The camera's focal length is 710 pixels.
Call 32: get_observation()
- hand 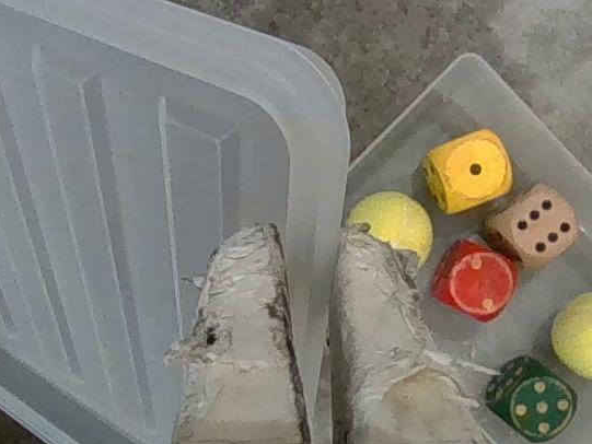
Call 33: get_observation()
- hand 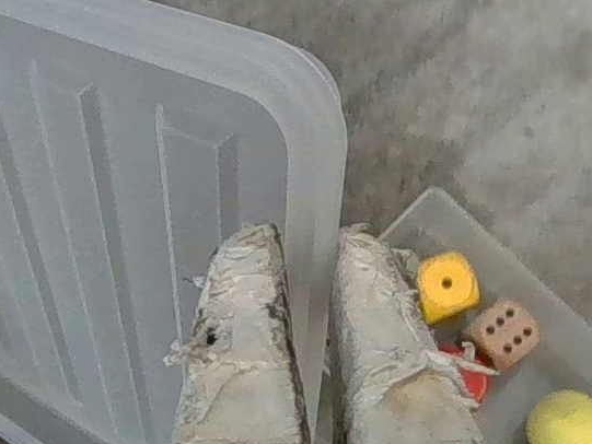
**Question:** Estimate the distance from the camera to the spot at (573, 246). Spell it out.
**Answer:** twenty-seven inches

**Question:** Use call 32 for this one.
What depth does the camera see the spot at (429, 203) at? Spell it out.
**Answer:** twenty-two inches

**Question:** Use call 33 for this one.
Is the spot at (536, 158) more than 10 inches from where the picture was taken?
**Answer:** yes

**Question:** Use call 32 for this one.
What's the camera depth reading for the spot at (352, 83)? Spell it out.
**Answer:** twenty-three inches

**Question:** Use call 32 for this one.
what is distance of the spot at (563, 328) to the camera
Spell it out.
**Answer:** twenty-one inches

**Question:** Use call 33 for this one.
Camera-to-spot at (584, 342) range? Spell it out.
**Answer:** twenty-three inches

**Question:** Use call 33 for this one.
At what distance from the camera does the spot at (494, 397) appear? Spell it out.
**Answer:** twenty-five inches

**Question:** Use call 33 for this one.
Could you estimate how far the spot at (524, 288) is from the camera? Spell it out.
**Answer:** twenty-four inches

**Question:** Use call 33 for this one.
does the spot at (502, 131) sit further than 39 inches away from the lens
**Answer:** no

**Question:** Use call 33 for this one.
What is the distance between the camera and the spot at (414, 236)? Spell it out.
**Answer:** twenty-four inches

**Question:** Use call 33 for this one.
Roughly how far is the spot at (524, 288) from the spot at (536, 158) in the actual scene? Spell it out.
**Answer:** six inches

